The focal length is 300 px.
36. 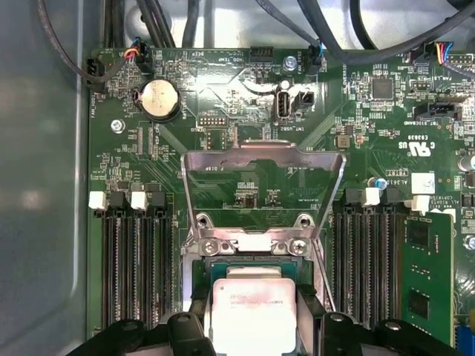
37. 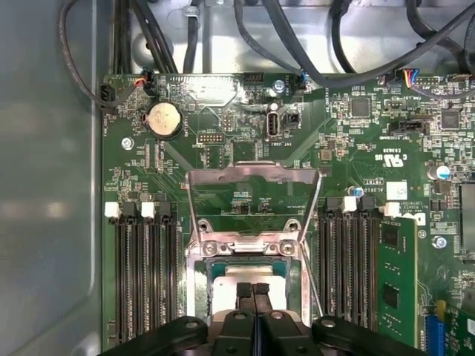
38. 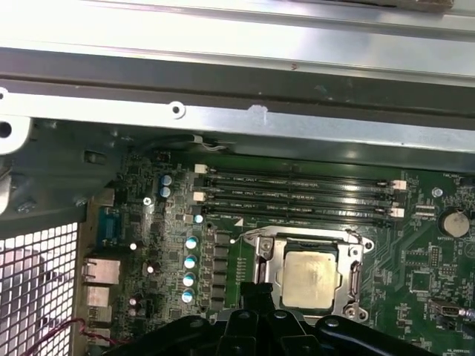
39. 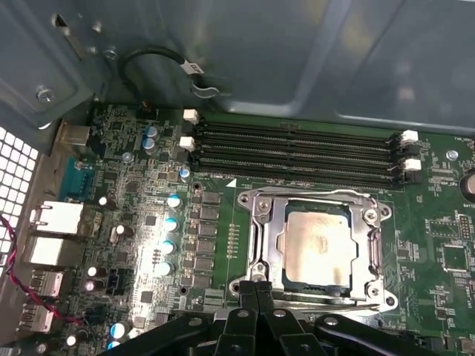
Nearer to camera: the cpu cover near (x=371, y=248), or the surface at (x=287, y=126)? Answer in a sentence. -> The nearer one is the cpu cover near (x=371, y=248).
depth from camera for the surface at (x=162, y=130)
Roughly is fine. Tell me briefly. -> Close to 21 centimetres.
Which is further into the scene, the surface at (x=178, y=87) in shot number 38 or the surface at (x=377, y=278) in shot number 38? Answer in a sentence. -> That would be the surface at (x=377, y=278) in shot number 38.
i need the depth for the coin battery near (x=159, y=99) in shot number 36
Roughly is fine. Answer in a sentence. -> It's roughly 16 centimetres from the lens.
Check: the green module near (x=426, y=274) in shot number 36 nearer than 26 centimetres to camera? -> yes
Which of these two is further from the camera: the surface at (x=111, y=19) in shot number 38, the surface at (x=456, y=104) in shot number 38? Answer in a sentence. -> It would be the surface at (x=111, y=19) in shot number 38.
